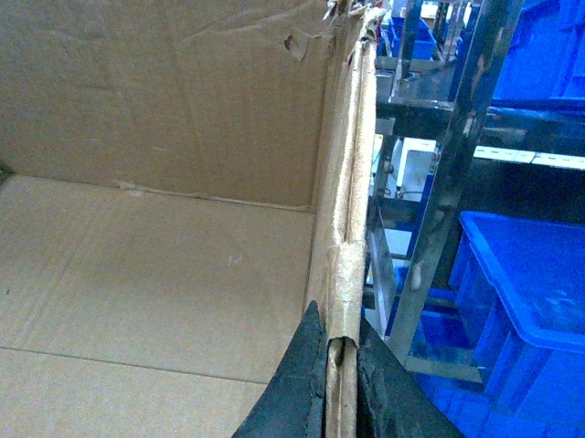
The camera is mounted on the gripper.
Depth comparison between the spot at (77,410) and the spot at (468,117): which is farther? The spot at (468,117)
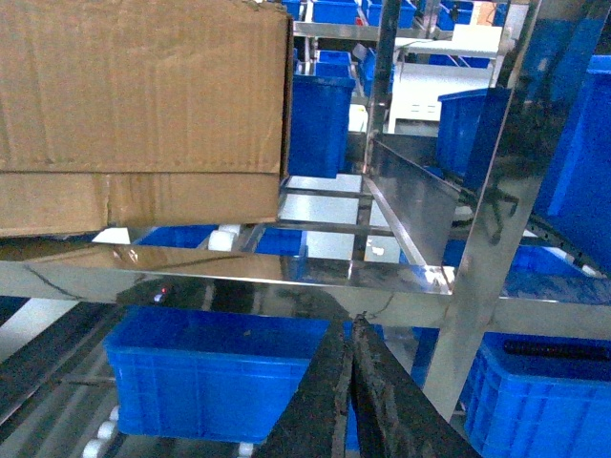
Depth comparison between the spot at (164,146) and the spot at (55,417): which is farther? The spot at (55,417)
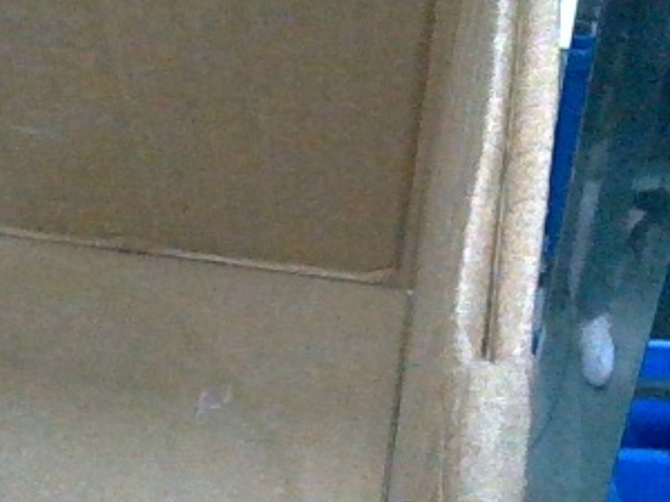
Depth comparison between the spot at (327,52) and the spot at (378,226): which is farther? The spot at (378,226)
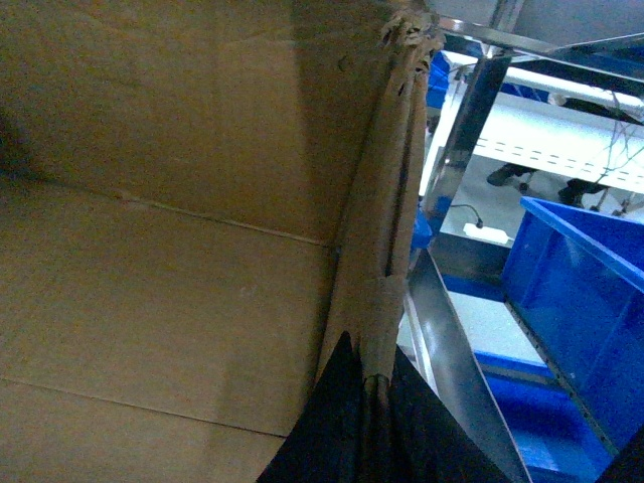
Depth comparison between the spot at (242,271) and the spot at (99,76): which is farther? The spot at (242,271)
